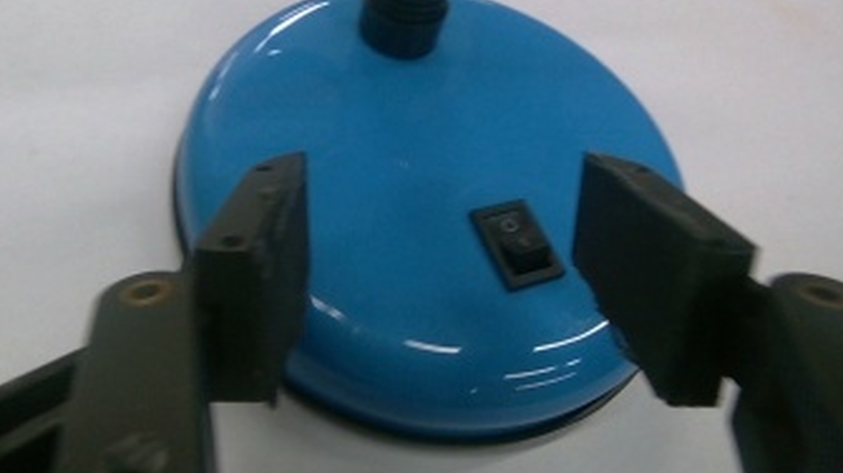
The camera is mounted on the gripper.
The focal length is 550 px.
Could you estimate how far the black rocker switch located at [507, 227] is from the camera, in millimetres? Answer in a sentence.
The range from the camera to the black rocker switch located at [507, 227] is 127 mm.

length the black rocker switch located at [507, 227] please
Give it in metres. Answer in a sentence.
Measured along its longest side, the black rocker switch located at [507, 227] is about 0.020 m.

